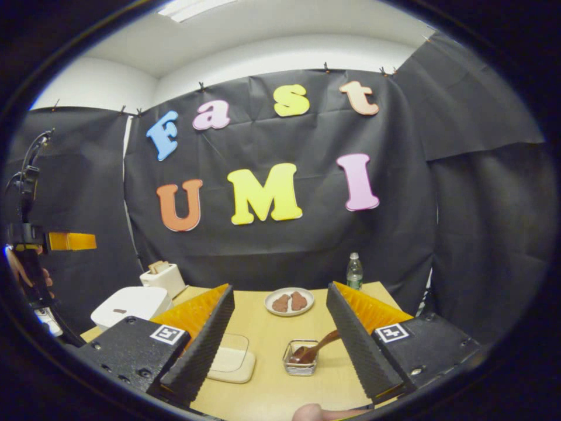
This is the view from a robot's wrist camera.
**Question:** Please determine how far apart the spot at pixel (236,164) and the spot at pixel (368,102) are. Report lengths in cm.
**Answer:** 89.3 cm

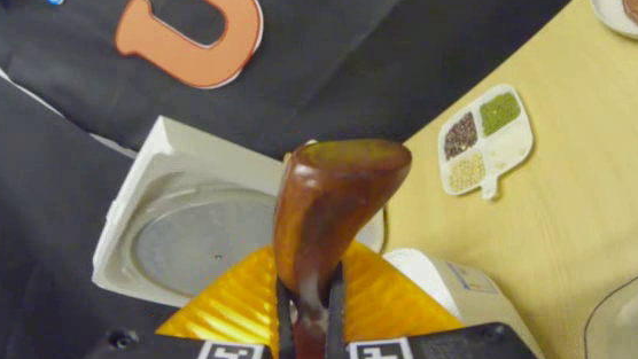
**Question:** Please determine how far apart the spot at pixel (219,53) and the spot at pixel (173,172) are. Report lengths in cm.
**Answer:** 51.2 cm

